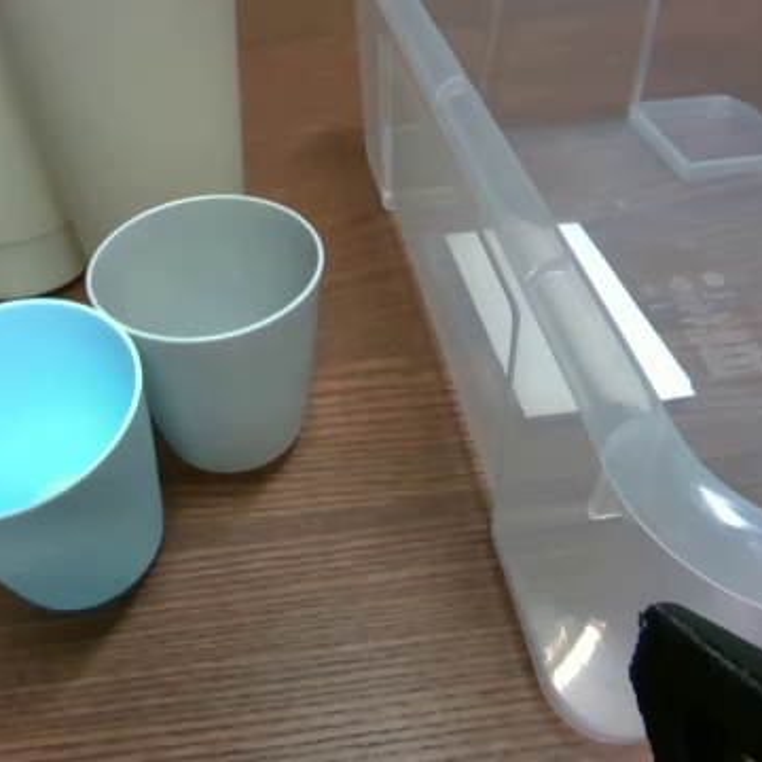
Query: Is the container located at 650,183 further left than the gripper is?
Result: No
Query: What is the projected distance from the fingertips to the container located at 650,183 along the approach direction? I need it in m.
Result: Roughly 0.324 meters
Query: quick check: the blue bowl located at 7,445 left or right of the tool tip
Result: Left
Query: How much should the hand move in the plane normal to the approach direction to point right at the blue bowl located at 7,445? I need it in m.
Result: 0.099 meters to the left, 0.048 meters down
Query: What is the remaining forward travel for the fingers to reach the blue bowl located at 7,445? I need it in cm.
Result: Roughly 12.7 centimeters
